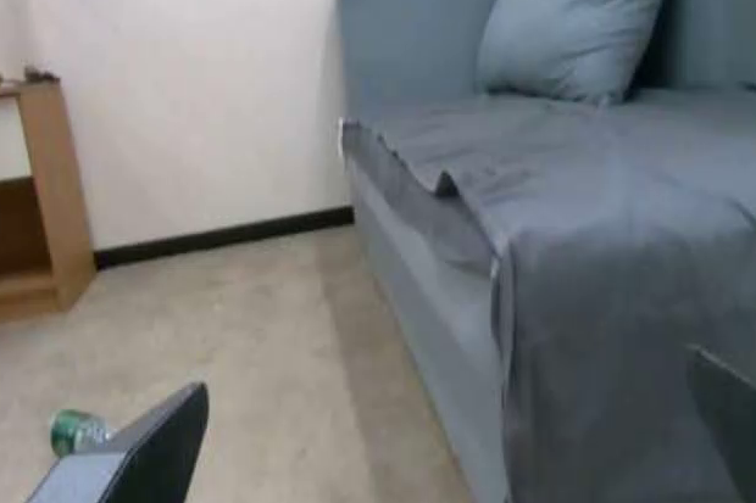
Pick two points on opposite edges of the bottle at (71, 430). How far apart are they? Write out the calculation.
Real size ≈ 8.3 cm
Endpoints: (50, 436), (105, 422)
Apparent size = √((105 − 50)² + (436 − 422)²) = 57 px
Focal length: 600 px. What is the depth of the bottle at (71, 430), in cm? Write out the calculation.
Depth = focal length × real size / apparent size = 600 × 8.3 / 57 = 87.4 cm
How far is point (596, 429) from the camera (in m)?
0.517
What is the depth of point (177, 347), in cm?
130.0
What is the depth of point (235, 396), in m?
1.079
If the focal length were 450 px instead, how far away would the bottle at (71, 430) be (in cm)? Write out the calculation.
Depth = focal length × real size / apparent size = 450 × 8.3 / 57 = 65.5 cm
